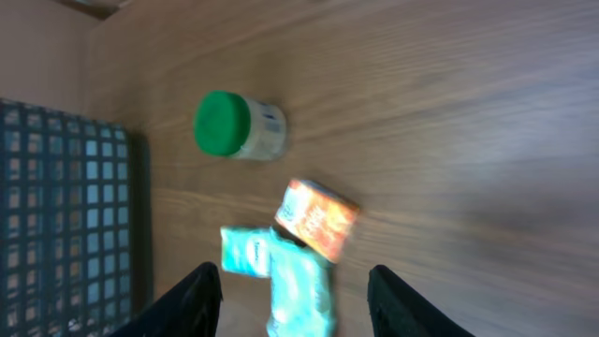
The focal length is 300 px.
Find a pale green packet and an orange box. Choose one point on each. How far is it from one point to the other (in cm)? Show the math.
Pale green packet: pixel (302, 317), depth ≈ 30.2 cm
Orange box: pixel (316, 215), depth ≈ 29.2 cm
Gap across the image ≈ 10.5 cm
Depth gap = 30.2 - 29.2 = 1.0 cm
Distance = sqrt(gap across the image^2 + depth gap^2) = sqrt(10.5^2 + 1.0^2) = 10.5 cm
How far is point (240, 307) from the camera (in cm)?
39.5
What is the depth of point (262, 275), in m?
0.38
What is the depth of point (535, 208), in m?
0.21
